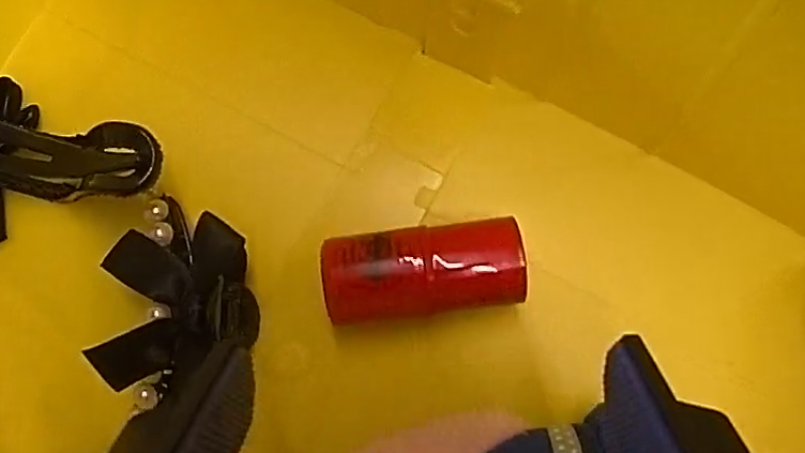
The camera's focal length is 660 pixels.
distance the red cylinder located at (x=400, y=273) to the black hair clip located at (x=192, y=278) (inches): 2
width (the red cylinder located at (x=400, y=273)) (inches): 1
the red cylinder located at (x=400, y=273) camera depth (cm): 17
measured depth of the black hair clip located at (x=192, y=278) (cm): 17
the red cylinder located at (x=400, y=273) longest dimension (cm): 5
